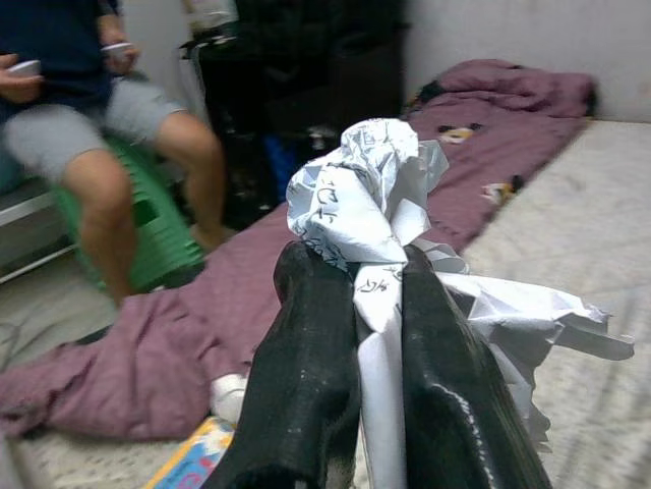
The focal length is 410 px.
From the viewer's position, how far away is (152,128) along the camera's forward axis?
1.05m

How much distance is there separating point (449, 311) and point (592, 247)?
0.74 meters

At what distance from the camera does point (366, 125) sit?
0.325 feet

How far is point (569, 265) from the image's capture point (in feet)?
2.11

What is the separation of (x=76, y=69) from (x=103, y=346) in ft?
2.63

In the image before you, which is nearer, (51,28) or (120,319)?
(120,319)

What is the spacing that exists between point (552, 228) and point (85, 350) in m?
0.76

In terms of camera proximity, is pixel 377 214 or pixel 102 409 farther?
pixel 102 409

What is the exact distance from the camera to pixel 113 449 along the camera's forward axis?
514 millimetres

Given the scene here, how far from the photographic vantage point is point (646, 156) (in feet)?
2.86

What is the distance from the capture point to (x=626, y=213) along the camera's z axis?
72.9 cm

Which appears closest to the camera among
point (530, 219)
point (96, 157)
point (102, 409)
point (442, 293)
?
point (442, 293)

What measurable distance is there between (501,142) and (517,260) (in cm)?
40.6

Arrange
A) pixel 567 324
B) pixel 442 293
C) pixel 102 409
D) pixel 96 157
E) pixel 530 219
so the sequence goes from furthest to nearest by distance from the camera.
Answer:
pixel 96 157 → pixel 530 219 → pixel 102 409 → pixel 567 324 → pixel 442 293

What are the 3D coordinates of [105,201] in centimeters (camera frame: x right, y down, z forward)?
(-47.8, -9.0, 91.0)

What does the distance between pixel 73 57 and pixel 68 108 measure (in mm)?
132

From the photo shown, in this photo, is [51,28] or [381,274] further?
[51,28]

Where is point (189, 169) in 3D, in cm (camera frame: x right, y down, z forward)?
(-35.3, -19.2, 109.6)

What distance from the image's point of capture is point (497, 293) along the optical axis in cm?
9.4

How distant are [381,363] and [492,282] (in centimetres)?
4.7

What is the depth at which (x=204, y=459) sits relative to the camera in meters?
0.47

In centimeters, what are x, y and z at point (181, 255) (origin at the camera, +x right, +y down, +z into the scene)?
(-46.4, 4.2, 136.2)

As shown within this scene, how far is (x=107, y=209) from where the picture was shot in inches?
36.11
